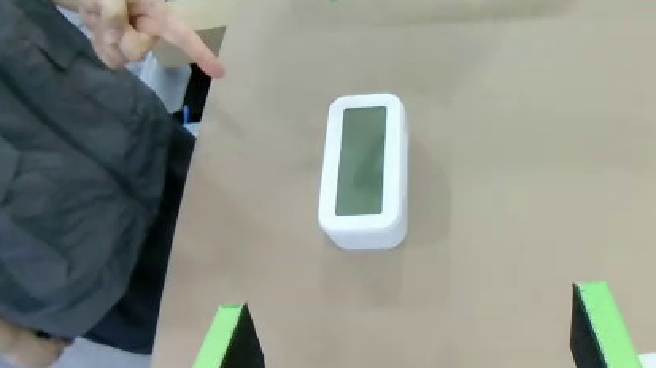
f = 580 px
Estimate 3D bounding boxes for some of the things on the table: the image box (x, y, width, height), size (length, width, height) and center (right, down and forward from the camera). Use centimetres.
1. white digital clock: [318, 94, 90, 155]; [13.8, 7.2, 4.8]; [3.7, -0.7, 51.6] cm

